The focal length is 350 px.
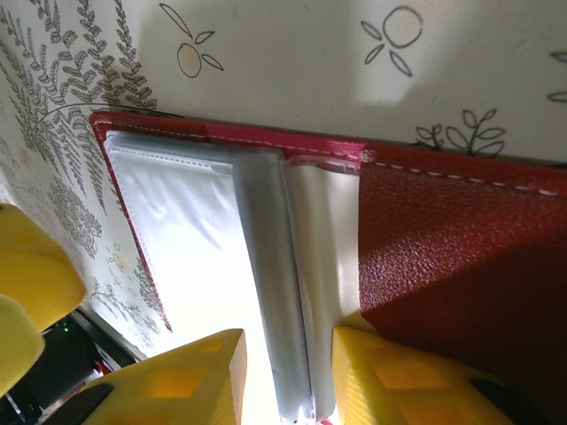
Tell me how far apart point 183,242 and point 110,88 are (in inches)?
2.23

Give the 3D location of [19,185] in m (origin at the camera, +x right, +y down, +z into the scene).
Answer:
(-0.203, -0.020, 0.260)

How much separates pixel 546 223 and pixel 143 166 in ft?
0.303

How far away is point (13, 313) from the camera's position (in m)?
0.066

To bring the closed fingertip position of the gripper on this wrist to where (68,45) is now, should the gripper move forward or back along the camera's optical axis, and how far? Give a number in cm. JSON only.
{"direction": "forward", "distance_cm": 2.3}

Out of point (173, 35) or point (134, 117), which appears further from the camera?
point (134, 117)

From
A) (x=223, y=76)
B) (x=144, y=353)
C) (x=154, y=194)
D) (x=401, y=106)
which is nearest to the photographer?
(x=401, y=106)

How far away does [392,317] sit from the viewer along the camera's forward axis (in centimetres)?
7.6

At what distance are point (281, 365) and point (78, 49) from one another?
0.119 meters

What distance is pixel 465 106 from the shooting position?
50 mm

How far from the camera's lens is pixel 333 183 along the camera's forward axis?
0.230 feet

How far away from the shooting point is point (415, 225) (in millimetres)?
62

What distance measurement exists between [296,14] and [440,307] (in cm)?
6.1

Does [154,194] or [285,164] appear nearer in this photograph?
[285,164]

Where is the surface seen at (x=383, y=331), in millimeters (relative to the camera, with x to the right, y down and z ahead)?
(22, 28, 80)

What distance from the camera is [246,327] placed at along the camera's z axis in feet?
0.354

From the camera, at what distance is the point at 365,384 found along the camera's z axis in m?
0.062

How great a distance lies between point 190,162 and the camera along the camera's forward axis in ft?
0.275

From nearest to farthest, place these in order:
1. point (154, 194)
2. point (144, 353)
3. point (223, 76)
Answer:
point (223, 76), point (154, 194), point (144, 353)

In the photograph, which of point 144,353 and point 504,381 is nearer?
point 504,381

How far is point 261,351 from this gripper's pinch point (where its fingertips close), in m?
0.021

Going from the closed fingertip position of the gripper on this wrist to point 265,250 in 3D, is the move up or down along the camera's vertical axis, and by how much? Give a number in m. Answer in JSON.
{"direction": "up", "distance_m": 0.027}

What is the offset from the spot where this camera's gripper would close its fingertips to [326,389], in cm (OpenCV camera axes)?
(1.1, 1.8, 1.0)

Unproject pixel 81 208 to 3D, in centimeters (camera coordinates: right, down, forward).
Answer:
(-11.3, -0.2, 19.0)

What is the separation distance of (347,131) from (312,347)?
0.062 m

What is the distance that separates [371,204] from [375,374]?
0.106 feet

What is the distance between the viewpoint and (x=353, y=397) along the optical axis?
67 mm
